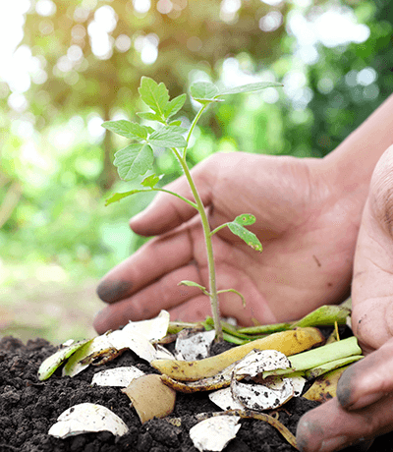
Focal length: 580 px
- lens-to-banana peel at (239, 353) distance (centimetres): 35.9
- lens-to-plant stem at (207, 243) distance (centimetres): 37.2
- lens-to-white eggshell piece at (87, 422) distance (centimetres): 29.9
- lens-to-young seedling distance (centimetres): 31.2
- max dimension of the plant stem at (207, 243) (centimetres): 14.9
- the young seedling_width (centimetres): 12.0
